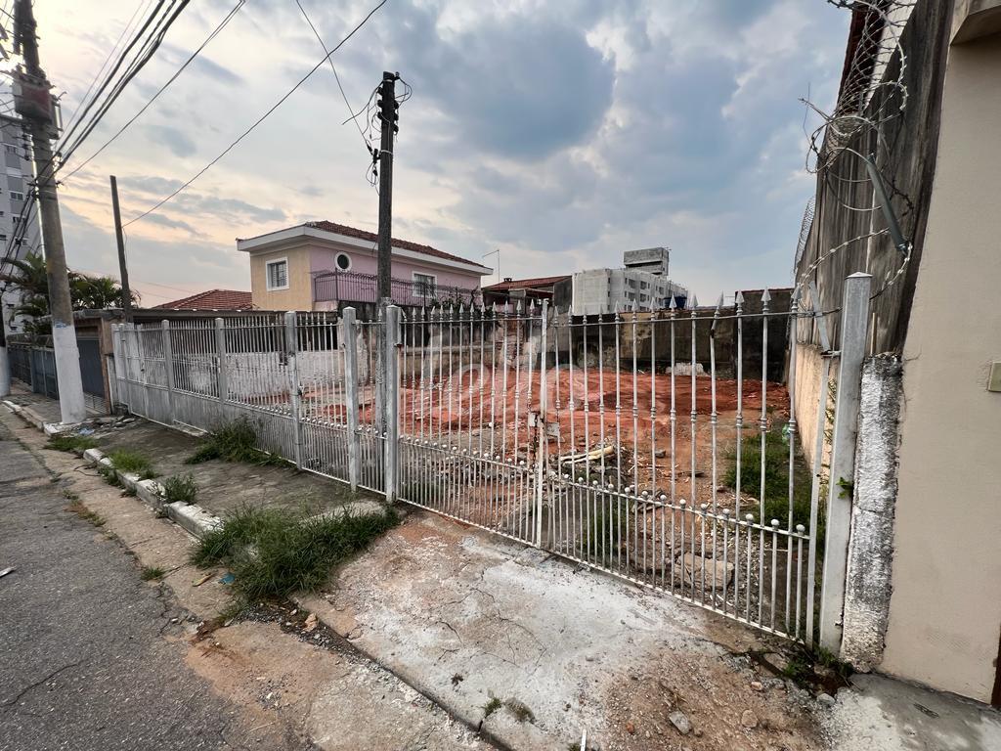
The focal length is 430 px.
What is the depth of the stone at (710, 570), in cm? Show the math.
Edge pixels: (679, 565), (733, 577)
Actual size ≈ 39.0 cm
Size in the image = √((733 − 679)² + (577 − 565)²) = 55 px
Depth = focal length × actual size / size in the image = 430 × 39.0 / 55 = 304.9 cm
